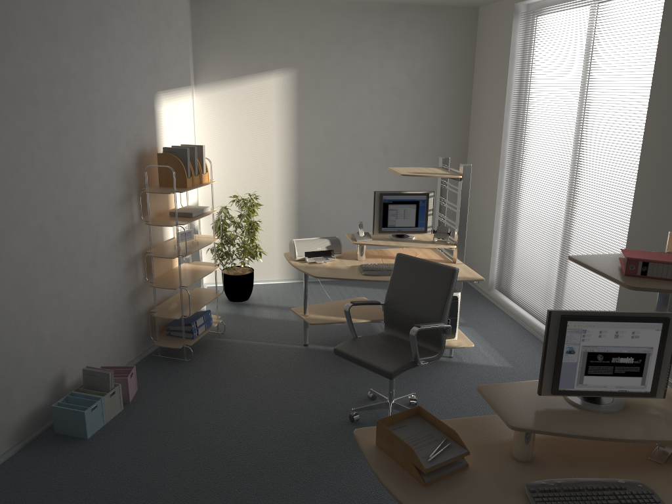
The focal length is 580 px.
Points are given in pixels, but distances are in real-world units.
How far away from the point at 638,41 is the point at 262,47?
343 centimetres

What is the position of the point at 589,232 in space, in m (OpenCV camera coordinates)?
(2.01, -0.15, 4.61)

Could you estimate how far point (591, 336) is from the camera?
2320 millimetres

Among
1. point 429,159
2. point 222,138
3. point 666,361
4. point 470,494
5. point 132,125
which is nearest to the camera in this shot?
point 470,494

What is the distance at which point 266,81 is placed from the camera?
6.00 metres

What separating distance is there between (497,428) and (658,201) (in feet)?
7.08

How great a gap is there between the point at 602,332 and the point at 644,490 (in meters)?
0.59

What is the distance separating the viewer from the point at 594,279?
456 cm

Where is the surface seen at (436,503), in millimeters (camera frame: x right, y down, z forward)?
(356, 893, 2071)

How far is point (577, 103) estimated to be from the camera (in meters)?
4.89

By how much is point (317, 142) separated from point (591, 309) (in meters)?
3.23

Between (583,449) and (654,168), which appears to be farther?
(654,168)

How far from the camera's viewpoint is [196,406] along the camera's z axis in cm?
404

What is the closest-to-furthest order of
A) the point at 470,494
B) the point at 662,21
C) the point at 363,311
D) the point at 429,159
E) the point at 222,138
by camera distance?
1. the point at 470,494
2. the point at 662,21
3. the point at 363,311
4. the point at 222,138
5. the point at 429,159

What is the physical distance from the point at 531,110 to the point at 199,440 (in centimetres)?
403

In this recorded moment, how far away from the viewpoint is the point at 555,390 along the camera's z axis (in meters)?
2.38

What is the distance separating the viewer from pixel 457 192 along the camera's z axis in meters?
4.88

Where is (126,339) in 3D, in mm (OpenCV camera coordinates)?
(-1632, 684, 4543)

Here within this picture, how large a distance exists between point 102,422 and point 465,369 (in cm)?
270

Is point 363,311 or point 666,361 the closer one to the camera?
point 666,361

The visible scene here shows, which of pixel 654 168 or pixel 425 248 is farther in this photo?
pixel 425 248

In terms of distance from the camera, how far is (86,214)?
13.0ft

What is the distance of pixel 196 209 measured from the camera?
4.78m
